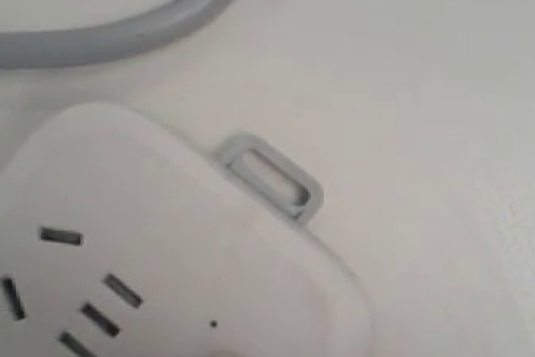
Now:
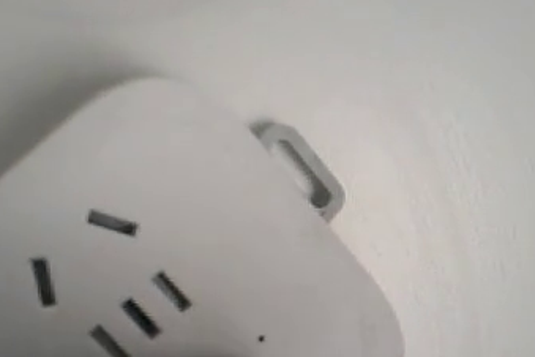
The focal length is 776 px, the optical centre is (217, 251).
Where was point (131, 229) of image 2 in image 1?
[79, 240]
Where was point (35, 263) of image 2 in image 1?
[4, 282]
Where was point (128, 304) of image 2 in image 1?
[86, 307]
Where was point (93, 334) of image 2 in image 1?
[62, 340]
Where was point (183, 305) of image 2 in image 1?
[137, 302]
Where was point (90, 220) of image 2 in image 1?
[43, 237]
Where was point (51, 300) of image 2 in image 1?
[22, 314]
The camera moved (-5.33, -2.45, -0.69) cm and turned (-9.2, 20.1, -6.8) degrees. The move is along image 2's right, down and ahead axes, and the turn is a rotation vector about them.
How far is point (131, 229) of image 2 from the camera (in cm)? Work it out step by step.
Same point in image 1: (79, 240)
Lens distortion: small
With the camera's turn undone = (79, 240) rotated by (9.2, -20.1, 6.8) degrees = (-229, 65)
Disparity in x = -229 - 131 = -360 px
Pixels from centre = -229 - 217 = -446 px
Depth = (focal length * move right - pixels from centre * move ahead) / disparity = (776 * (-5.33) - (-446) * (-0.69)) / (-360) = (-4136.08 - 307.74) / (-360) = -4443.82 / (-360) = 12.3 cm
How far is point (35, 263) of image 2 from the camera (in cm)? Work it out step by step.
Same point in image 1: (4, 282)
Lens distortion: small
With the camera's turn undone = (4, 282) rotated by (9.2, -20.1, 6.8) degrees = (-334, 101)
Disparity in x = -334 - 35 = -369 px
Pixels from centre = -334 - 217 = -551 px
Depth = (focal length * move right - pixels from centre * move ahead) / disparity = (776 * (-5.33) - (-551) * (-0.69)) / (-369) = (-4136.08 - 380.19) / (-369) = -4516.27 / (-369) = 12.2 cm
